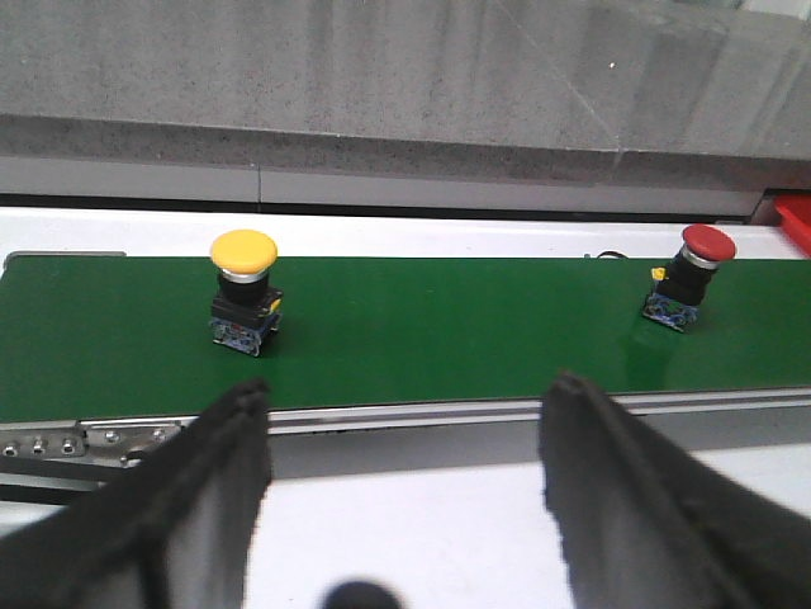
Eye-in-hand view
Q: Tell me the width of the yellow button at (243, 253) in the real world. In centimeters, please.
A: 3.8 cm, roughly.
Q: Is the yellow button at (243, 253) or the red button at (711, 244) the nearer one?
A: Going with the yellow button.
